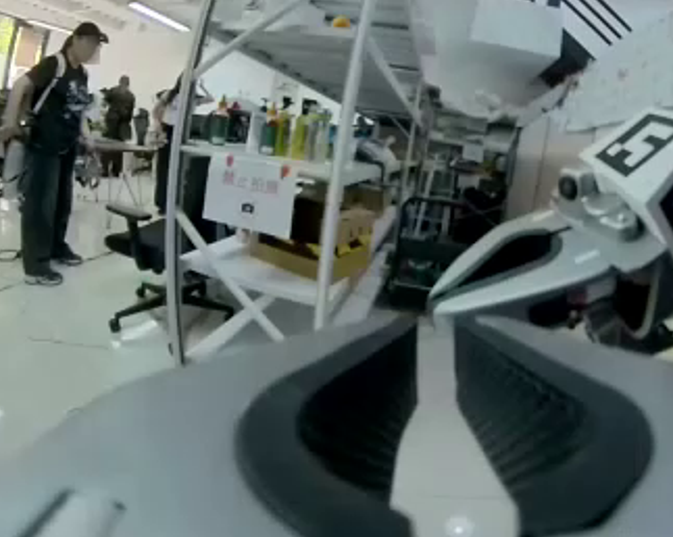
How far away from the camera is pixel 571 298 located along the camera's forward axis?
146 millimetres

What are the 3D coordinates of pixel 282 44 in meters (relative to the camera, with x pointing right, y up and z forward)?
(-0.233, 0.735, 0.919)

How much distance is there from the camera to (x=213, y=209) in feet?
3.16

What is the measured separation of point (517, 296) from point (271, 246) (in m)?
1.08

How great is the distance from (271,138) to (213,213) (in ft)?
0.94

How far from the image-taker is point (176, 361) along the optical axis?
126.7cm

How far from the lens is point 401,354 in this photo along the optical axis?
0.11 metres

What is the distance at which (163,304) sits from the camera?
175.0 cm

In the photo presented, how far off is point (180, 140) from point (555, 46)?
12.659 feet

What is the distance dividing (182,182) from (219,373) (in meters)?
1.08

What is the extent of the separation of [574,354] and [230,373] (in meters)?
0.09

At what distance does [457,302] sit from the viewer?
166 mm

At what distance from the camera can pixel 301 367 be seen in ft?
0.29

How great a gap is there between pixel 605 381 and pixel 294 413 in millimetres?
71

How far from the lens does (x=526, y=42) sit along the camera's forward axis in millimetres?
2463

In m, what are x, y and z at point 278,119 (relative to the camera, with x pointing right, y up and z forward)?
(-0.203, 0.449, 0.930)

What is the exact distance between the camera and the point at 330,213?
88.7cm

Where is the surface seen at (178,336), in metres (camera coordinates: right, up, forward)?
(-0.587, -0.266, 1.224)
